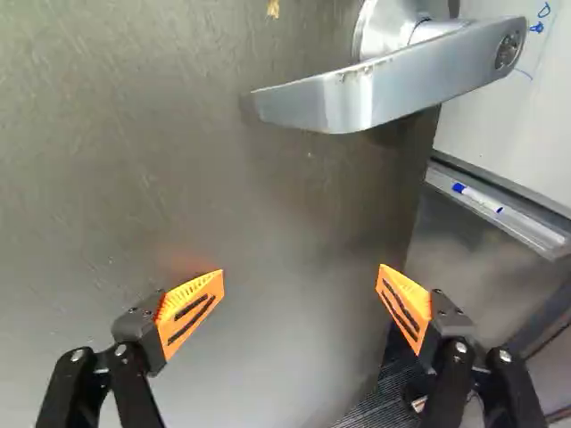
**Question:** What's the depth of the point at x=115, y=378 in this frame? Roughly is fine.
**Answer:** Approximately 91 mm.

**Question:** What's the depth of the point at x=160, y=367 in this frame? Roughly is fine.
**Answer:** Approximately 119 mm.

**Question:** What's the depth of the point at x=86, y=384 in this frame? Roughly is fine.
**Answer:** Approximately 91 mm.

